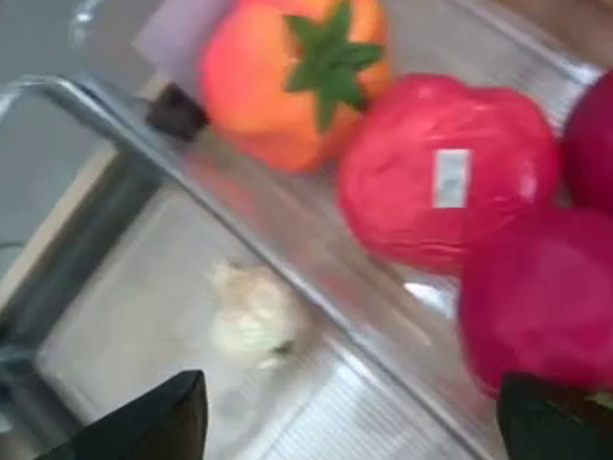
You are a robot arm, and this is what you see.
If the red tomato located at 450,158 and the orange pepper located at 292,66 got mixed up and traded places, where would the red tomato located at 450,158 sit relative to the orange pepper located at 292,66 afterward, right or left? Left
Looking from the camera, where would a wedge on the orange pepper located at 292,66 stop it from drifting sideways into the red tomato located at 450,158, right or left? Right
If a level laser beam moves upward across the image from its bottom, which of the red tomato located at 450,158 or the orange pepper located at 292,66 does it cross first? The red tomato
